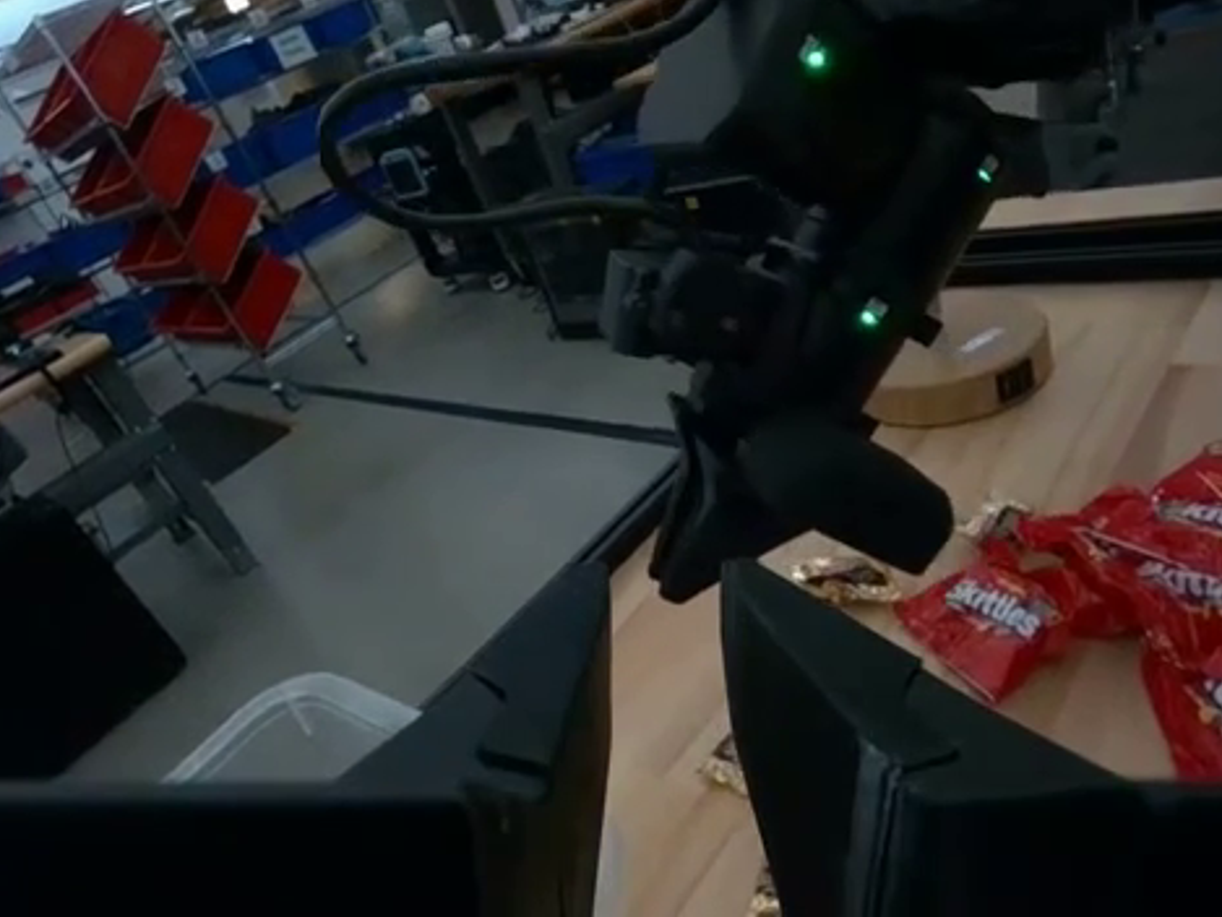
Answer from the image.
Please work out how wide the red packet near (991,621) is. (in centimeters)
6.3 cm

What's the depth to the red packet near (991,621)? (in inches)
15.7 in

